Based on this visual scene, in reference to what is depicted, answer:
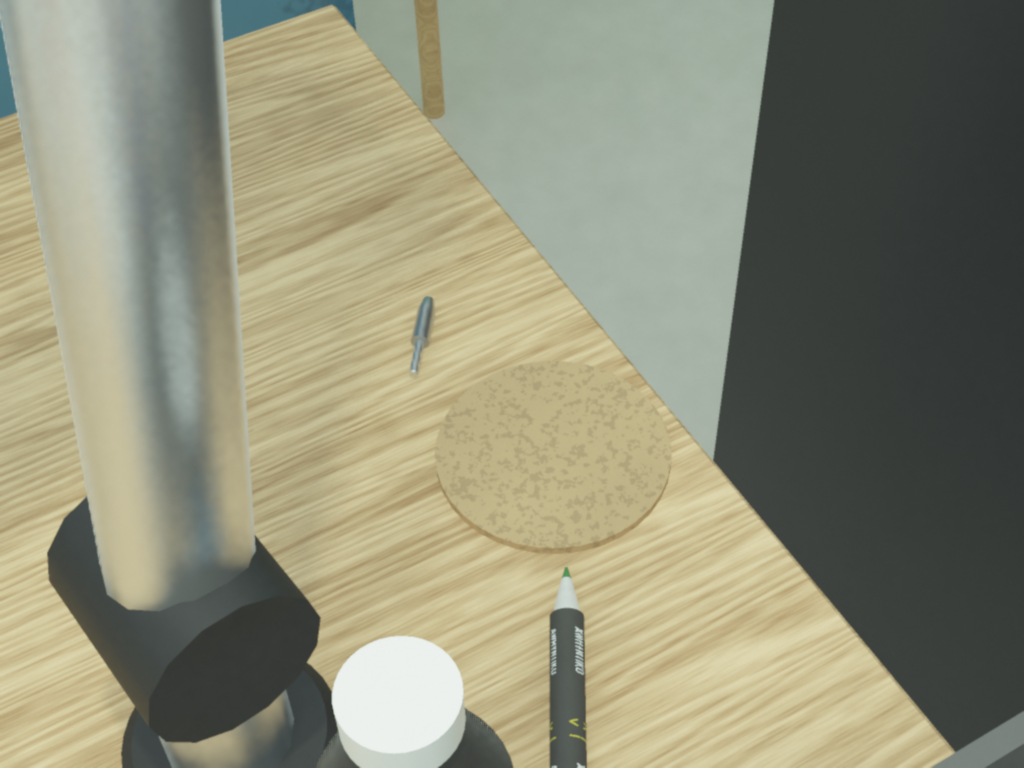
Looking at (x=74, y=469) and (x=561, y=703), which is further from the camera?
(x=74, y=469)

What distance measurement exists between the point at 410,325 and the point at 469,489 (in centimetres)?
9.5

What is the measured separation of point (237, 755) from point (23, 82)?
240mm

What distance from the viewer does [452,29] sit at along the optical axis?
2.03 m

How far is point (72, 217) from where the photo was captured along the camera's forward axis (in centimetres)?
30.3

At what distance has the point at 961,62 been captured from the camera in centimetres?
86.0

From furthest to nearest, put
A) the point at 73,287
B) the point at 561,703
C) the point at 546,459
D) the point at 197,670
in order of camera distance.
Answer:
the point at 546,459, the point at 561,703, the point at 197,670, the point at 73,287

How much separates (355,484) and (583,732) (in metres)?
0.14

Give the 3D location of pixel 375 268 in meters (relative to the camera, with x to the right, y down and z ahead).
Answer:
(-0.061, -0.051, 0.669)

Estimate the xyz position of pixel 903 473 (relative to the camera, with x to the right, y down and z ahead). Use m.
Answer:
(0.284, 0.065, 1.095)

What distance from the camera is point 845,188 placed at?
1.01m

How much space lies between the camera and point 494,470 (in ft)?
1.94

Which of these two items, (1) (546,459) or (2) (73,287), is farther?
(1) (546,459)

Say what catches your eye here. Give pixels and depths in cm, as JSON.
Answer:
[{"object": "coaster", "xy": [553, 457], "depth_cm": 59.4}]

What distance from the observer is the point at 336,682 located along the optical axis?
34.8 centimetres

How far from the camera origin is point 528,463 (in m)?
0.59

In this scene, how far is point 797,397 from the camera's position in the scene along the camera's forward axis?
1192 mm

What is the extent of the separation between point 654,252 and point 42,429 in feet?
3.95
